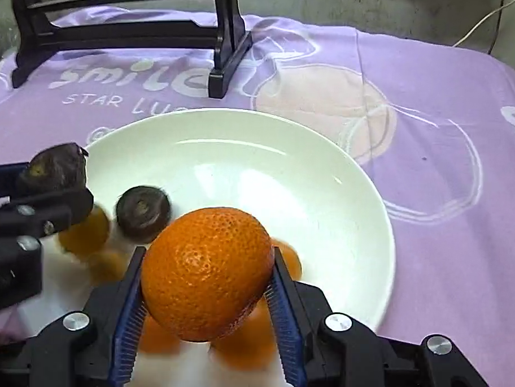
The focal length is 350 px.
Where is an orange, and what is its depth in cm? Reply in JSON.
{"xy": [208, 266], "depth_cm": 9.1}
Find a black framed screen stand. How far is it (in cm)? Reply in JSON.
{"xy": [42, 39], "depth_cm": 51.2}
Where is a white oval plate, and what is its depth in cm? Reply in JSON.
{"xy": [261, 164], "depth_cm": 28.6}
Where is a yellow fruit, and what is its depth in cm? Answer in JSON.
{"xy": [88, 236], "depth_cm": 22.2}
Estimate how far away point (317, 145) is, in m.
0.271
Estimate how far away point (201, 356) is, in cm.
18.0
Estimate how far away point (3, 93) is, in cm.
48.1
